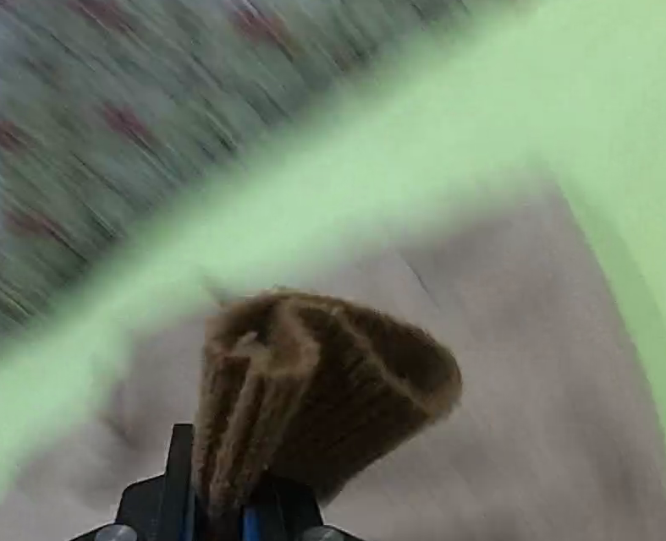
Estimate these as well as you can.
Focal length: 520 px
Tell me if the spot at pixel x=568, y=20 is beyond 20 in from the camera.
no
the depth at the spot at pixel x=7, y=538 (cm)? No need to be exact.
30 cm
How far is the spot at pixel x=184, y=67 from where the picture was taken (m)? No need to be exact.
0.38 m
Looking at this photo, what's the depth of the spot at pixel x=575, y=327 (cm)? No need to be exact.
18 cm
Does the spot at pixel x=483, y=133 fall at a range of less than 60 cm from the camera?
yes
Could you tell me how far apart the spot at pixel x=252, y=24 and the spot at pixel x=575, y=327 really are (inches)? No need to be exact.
12 in
